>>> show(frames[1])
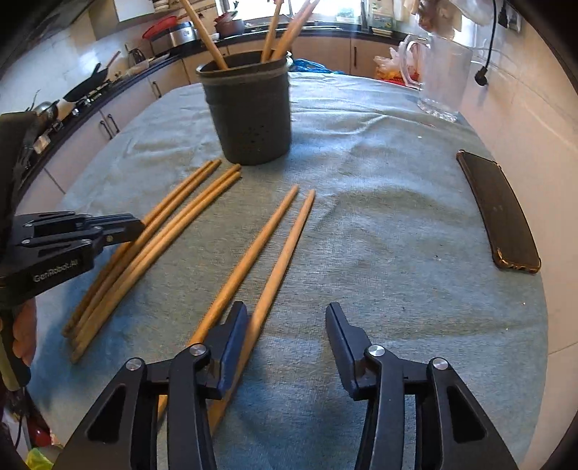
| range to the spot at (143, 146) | 10 inches. |
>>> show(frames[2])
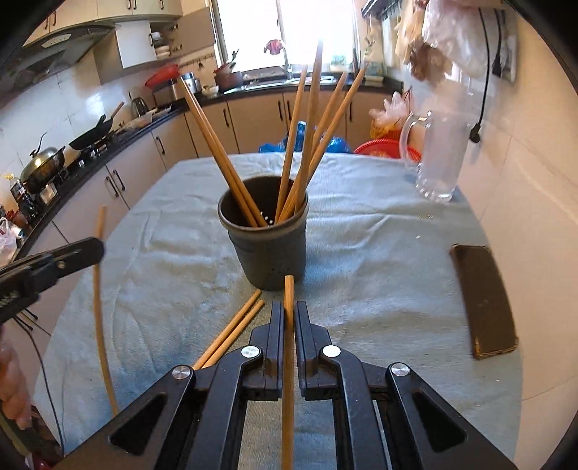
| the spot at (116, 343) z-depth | 8 inches. |
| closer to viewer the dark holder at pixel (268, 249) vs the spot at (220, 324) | The dark holder at pixel (268, 249). |
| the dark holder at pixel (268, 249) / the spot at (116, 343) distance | 9 inches. |
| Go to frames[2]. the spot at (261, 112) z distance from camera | 47 inches. |
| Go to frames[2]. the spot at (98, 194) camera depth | 30 inches. |
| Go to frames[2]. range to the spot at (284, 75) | 53 inches. |
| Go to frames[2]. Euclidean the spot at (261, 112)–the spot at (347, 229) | 49 inches. |
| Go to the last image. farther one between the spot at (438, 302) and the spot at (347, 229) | The spot at (347, 229). |
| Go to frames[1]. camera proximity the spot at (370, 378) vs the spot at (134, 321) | The spot at (370, 378). |
